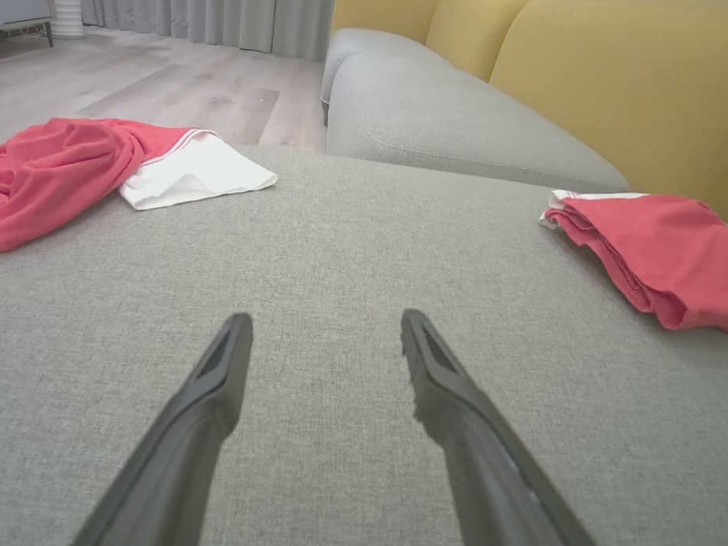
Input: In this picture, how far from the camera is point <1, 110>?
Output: Roughly 1.33 meters from the viewpoint.
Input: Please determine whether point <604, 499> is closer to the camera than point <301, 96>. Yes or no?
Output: Yes
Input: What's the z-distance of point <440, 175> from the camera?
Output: It's 0.46 meters away.
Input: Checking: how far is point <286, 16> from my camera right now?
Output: Estimated at 3.36 meters.
